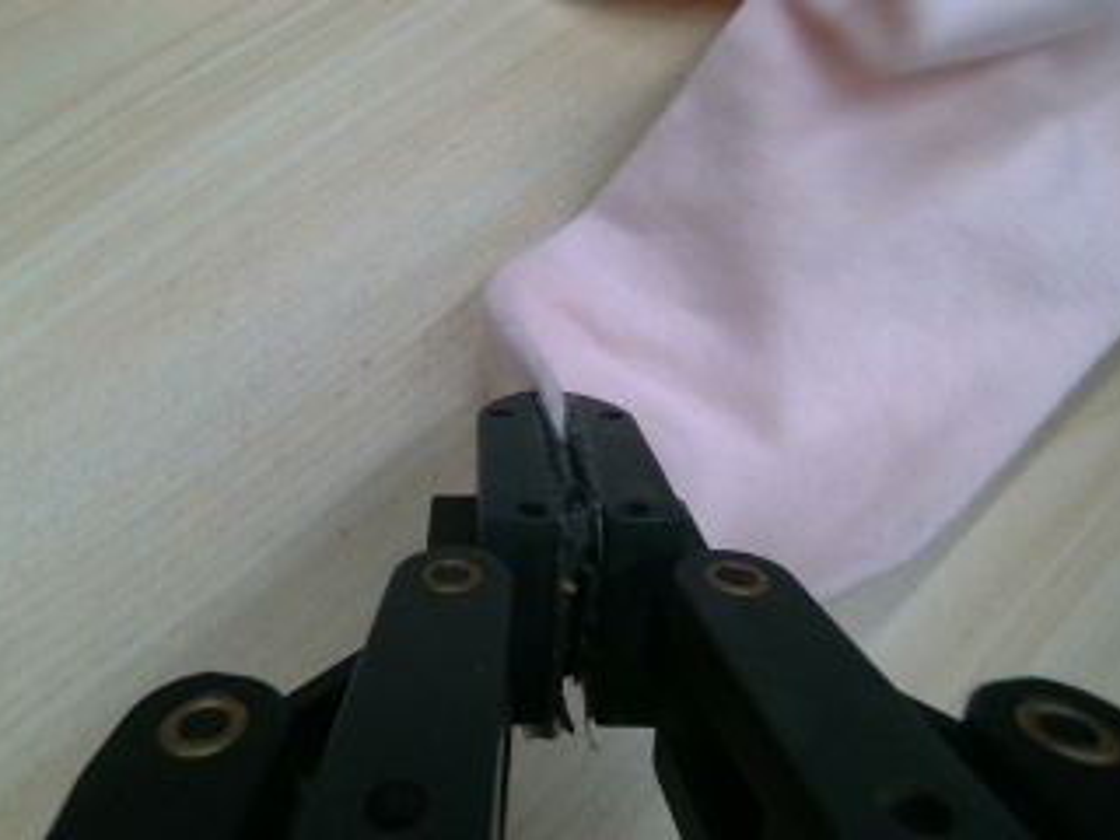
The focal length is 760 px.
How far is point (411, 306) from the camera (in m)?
0.134
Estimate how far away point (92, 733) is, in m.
0.108
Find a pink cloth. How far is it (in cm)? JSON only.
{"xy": [911, 201], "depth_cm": 14.2}
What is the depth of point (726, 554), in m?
0.073
